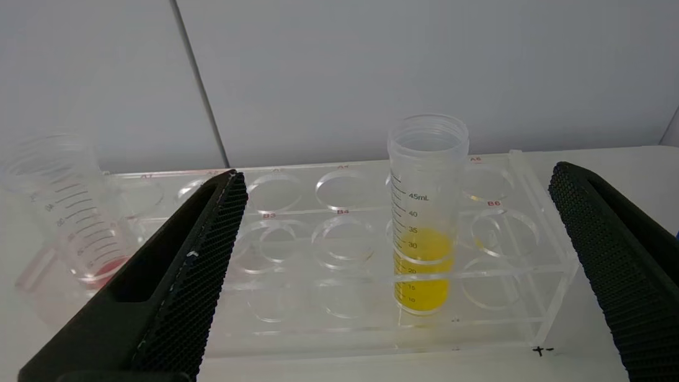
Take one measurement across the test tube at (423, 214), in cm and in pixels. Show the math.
Actual span ≈ 2.7 cm
Opposite edges: (392, 214), (457, 214)
Span in pixels = 457 - 392 = 65 px
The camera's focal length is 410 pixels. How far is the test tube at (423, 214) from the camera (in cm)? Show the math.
Distance from the camera = focal length · actual span / span in pixels = 410 · 2.7 / 65 = 17.0 cm
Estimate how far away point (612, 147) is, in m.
0.368
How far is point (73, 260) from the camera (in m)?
0.180
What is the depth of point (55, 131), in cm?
32.5
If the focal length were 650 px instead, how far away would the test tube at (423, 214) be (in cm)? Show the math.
Distance from the camera = focal length · actual span / span in pixels = 650 · 2.7 / 65 = 27.0 cm
